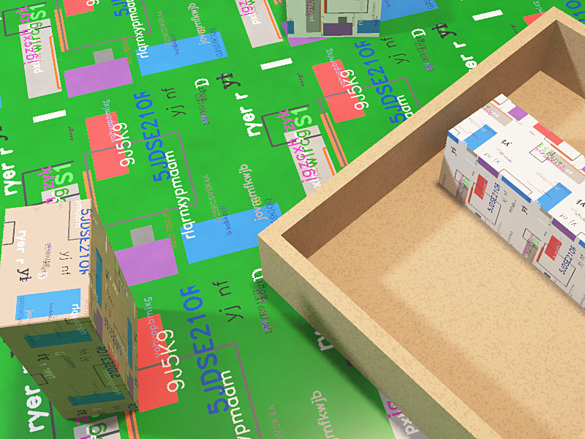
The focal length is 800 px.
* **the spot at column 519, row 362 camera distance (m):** 0.677
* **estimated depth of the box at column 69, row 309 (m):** 0.529
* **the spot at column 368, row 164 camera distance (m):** 0.710
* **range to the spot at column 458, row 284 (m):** 0.721
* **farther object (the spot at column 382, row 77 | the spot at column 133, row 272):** spot at column 382, row 77
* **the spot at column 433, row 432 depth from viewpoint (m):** 0.629
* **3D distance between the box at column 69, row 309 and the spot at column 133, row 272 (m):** 0.213
